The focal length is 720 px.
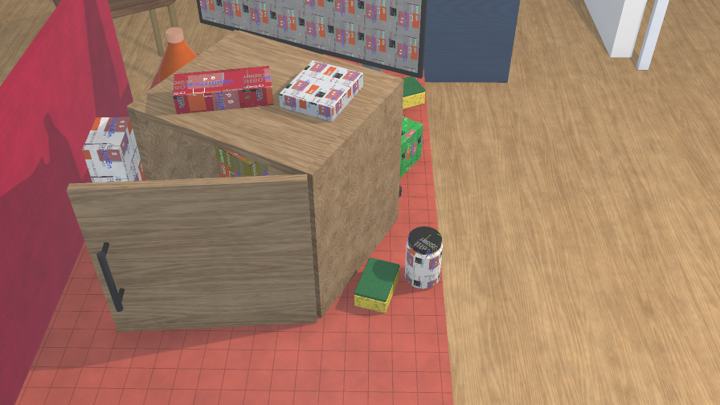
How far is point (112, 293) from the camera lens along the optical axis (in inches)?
41.89

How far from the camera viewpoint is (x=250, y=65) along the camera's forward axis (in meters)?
1.209

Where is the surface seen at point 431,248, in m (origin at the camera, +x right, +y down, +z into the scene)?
(0.116, 0.076, 1.182)

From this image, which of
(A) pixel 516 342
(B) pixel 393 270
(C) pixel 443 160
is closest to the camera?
(B) pixel 393 270

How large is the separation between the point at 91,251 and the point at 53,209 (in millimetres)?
484

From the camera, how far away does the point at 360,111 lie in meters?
1.108

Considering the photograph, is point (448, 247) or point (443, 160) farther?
point (443, 160)

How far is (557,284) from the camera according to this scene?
92.51 inches

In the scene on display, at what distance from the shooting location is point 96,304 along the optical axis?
4.021 feet

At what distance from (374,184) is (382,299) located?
19.2 cm

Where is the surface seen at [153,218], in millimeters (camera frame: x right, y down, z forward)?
(-290, 22, 1017)

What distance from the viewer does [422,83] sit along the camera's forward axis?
1733 millimetres

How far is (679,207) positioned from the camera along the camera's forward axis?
8.599ft

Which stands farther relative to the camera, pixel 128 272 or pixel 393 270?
pixel 393 270

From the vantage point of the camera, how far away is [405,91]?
1.639 metres

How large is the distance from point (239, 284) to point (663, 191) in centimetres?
205.4

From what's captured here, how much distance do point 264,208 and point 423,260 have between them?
1.023 feet

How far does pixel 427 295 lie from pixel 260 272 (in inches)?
11.93

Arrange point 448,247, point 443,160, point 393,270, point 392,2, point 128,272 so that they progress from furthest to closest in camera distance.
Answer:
1. point 443,160
2. point 448,247
3. point 392,2
4. point 393,270
5. point 128,272

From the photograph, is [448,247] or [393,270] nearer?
[393,270]

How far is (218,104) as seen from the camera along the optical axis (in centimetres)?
110.4

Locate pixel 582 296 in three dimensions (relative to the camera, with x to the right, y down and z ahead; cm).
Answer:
(71.1, 30.2, 230.9)

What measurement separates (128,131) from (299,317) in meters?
0.490
